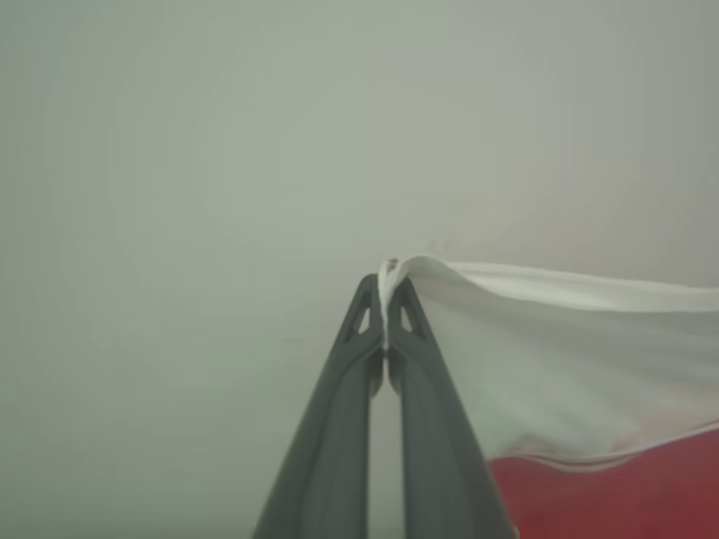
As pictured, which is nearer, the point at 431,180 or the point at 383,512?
the point at 431,180

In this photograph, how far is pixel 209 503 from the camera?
454mm

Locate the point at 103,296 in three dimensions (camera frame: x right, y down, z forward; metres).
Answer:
(-0.249, 0.026, 0.377)

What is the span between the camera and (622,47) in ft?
0.79

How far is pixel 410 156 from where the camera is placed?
256 mm

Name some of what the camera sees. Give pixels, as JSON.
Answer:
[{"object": "white sleeve", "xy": [580, 360]}]

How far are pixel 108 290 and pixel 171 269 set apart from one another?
0.269 ft

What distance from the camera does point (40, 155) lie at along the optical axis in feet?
1.06

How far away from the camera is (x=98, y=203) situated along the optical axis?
1.012 feet

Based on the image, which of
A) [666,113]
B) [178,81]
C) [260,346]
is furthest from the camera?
[260,346]

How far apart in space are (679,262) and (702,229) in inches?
1.67

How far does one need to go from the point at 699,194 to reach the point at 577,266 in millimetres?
105

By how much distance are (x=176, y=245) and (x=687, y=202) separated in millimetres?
406

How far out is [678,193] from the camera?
238 millimetres

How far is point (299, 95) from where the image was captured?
0.836 feet

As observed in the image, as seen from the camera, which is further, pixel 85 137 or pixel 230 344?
pixel 230 344

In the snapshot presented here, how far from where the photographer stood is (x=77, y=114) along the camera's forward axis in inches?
11.68

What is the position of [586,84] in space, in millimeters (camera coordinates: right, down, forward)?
(153, -127, 228)
